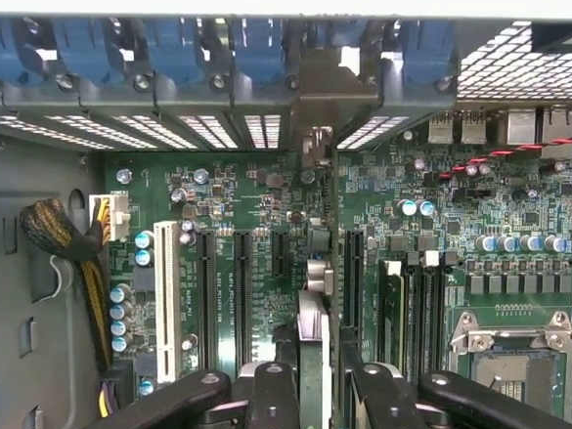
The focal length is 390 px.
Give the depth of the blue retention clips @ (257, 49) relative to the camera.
Roughly 89 mm.
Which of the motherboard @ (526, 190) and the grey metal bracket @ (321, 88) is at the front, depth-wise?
The grey metal bracket.
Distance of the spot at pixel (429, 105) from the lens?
Roughly 106 mm.
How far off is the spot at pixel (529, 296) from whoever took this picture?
Roughly 219 mm.
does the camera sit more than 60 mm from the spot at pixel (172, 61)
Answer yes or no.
Yes.
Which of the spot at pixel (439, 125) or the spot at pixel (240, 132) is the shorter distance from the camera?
The spot at pixel (240, 132).
